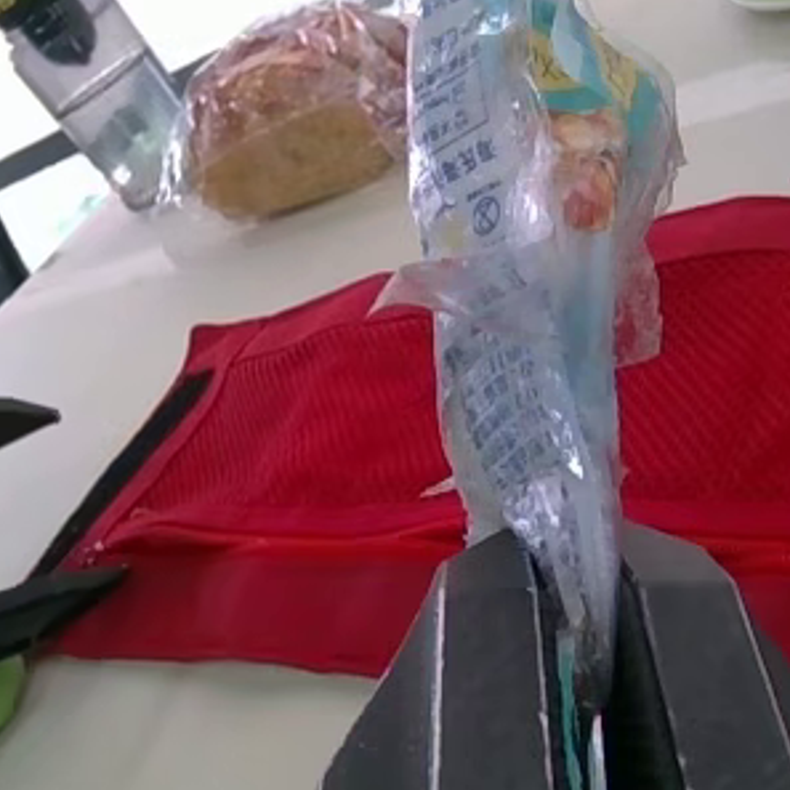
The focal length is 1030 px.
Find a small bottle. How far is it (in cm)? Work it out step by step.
Position in the image: (83, 62)
Edges: (27, 86), (127, 16)
Span in pixels = sqrt((127 - 27)**2 + (86 - 16)**2) = 122 px
Real span ~ 8.3 cm
Distance = focal length * real span / span in pixels = 1030 * 8.3 / 122 = 70.1 cm
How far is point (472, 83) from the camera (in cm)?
10.2
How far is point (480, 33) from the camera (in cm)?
10.1
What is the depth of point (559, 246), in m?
0.096
